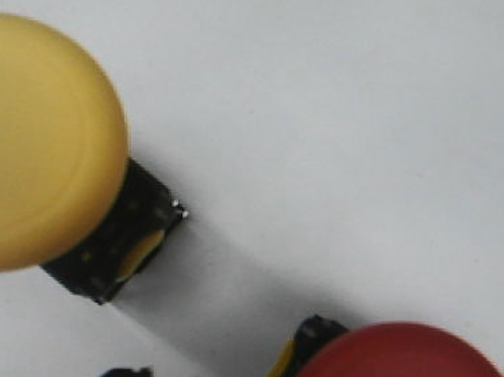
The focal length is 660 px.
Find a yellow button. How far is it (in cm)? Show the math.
Pixel: (12, 138)
Endpoints: (12, 15), (12, 268)
Apparent span = 268 - 15 = 253 px
Actual span ≈ 3.8 cm
Distance = focal length * actual span / apparent span = 660 * 3.8 / 253 = 9.9 cm
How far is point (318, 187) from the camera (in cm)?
18.1
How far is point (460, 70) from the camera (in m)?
0.191
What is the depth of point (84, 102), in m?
0.100
